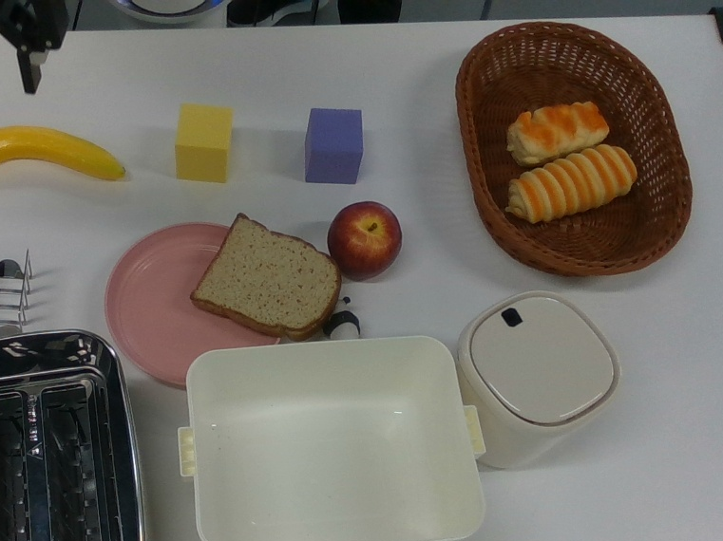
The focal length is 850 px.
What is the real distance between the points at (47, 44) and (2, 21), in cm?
3.1
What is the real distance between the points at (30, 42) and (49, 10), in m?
0.03
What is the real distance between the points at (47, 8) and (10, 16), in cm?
3.3
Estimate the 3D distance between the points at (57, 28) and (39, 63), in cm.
3.1
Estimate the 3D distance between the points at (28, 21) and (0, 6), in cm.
2.0
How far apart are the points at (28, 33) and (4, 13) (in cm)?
2.1
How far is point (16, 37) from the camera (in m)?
0.57
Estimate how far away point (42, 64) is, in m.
0.60
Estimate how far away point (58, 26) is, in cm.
56.9
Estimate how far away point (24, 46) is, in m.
0.57
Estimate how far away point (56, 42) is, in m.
0.56
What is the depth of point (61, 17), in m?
0.57
